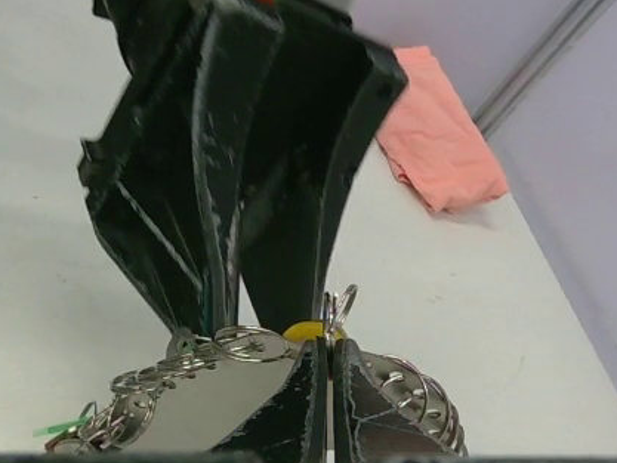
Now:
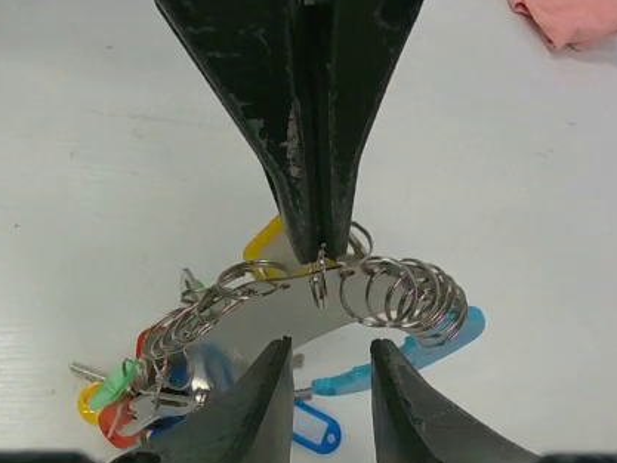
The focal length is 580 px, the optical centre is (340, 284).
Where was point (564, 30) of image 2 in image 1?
[440, 197]
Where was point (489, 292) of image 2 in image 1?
hidden
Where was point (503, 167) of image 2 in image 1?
[400, 312]
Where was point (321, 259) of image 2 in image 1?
moved
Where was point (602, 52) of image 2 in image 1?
[471, 216]
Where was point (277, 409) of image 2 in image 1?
on the gripper
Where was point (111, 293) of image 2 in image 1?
[27, 439]
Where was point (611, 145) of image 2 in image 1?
[487, 293]
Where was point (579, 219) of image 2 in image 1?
[467, 358]
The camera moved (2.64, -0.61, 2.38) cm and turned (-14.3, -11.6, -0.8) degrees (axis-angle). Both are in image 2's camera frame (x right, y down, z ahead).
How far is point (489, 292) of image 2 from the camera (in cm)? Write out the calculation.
Match in image 1: hidden, so can't triangulate
Depth ≈ 43.2 cm
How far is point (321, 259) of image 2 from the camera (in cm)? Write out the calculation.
Match in image 1: it moved, so can't triangulate
Depth ≈ 14.9 cm
